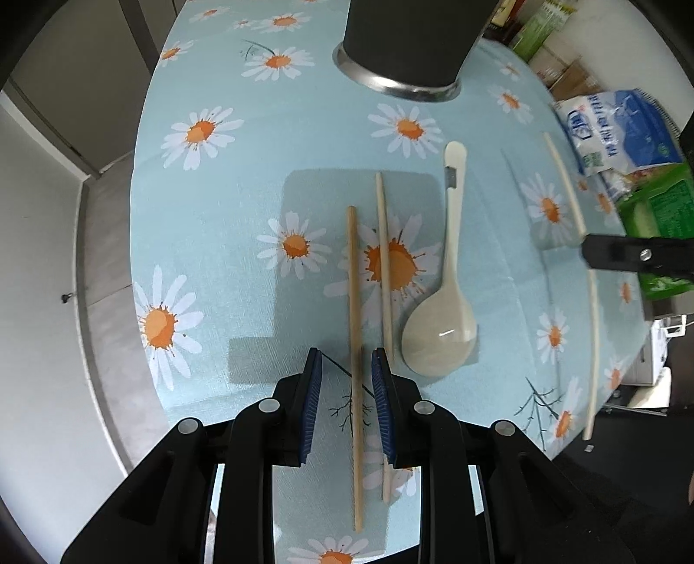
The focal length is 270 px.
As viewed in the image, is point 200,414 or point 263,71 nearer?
point 200,414

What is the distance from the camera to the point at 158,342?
0.120 m

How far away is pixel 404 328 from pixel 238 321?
0.279ft

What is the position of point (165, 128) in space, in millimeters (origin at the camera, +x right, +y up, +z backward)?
(-141, 124, -141)

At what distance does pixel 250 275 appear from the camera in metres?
0.133

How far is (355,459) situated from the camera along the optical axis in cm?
12.3

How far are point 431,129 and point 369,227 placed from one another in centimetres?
9.8

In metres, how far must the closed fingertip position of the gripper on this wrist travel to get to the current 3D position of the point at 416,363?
0.036

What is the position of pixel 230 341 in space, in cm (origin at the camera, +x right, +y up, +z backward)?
(-6.1, -2.6, -12.6)

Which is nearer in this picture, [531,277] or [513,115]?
[531,277]

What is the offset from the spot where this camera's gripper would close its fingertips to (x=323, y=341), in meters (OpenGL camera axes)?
(-0.012, 0.009, -0.001)

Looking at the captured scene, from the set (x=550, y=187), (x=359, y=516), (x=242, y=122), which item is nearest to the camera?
(x=359, y=516)

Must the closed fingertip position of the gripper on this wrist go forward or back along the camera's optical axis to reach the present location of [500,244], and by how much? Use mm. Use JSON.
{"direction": "forward", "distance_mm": 24}

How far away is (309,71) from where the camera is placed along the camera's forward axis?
0.533ft

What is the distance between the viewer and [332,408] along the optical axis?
12.7 centimetres

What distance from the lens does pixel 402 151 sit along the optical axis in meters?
0.156

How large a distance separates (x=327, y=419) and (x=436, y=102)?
239 mm

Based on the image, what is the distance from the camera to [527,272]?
0.154 m

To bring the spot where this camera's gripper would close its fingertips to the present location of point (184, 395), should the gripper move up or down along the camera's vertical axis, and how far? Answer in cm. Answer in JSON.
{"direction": "down", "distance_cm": 2.2}

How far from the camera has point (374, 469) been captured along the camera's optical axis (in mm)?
123

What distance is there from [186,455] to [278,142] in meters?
0.167

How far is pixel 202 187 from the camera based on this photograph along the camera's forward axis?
137 mm

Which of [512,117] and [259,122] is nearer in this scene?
[259,122]

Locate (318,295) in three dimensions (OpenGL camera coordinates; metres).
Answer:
(-0.015, -0.003, -0.135)

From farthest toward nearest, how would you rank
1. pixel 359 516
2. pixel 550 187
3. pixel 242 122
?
pixel 550 187 > pixel 242 122 > pixel 359 516

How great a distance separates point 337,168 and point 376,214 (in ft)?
0.123

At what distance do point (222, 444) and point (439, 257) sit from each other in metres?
0.138
